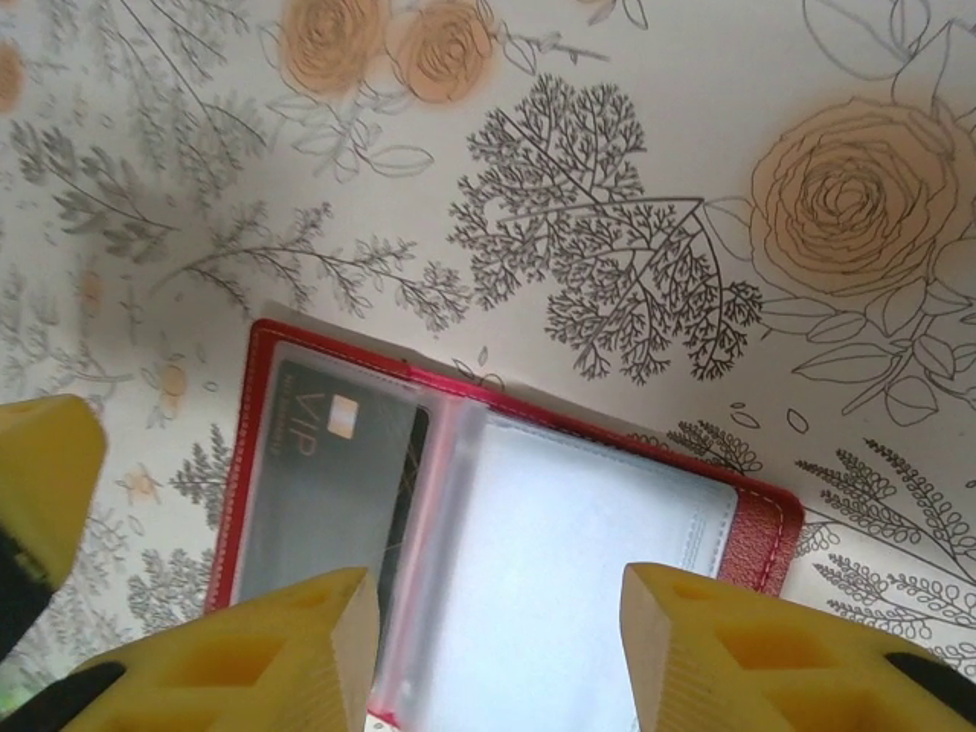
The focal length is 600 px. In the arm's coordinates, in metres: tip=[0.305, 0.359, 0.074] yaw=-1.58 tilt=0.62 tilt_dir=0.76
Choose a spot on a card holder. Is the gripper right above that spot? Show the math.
Card holder: at (496, 511)
Where the gripper would land: (601, 510)
Offset right in the image ≈ -0.029 m
Offset up in the image ≈ -0.002 m
Image right, in the arm's axes = (cos(yaw), sin(yaw)) = (cos(-1.58), sin(-1.58)) = (-0.009, -1.000)
Image up, in the arm's axes = (-sin(yaw), cos(yaw)) = (1.000, -0.009)
Move = offset right * image right + offset up * image up = -0.029 * (-0.009, -1.000) + (-0.002) * (1.000, -0.009) = (-0.002, 0.029) m
Target = tip + move = (0.305, 0.359) + (-0.002, 0.029) = (0.303, 0.388) m
Distance to move = sqrt((-0.002)^2 + 0.029^2) = 0.029 m
Lined up (within 0.02 m)? 0.029 >= 0.02, so no
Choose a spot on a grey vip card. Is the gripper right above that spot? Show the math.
Grey vip card: at (333, 449)
Where the gripper would land: (601, 510)
Offset right in the image ≈ -0.083 m
Offset up in the image ≈ 0.011 m
Image right, in the arm's axes = (cos(yaw), sin(yaw)) = (cos(-1.58), sin(-1.58)) = (-0.009, -1.000)
Image up, in the arm's axes = (-sin(yaw), cos(yaw)) = (1.000, -0.009)
Move = offset right * image right + offset up * image up = -0.083 * (-0.009, -1.000) + 0.011 * (1.000, -0.009) = (0.012, 0.083) m
Target = tip + move = (0.305, 0.359) + (0.012, 0.083) = (0.317, 0.442) m
Distance to move = sqrt(0.012^2 + 0.083^2) = 0.084 m
Lined up (within 0.02 m)? 0.084 >= 0.02, so no
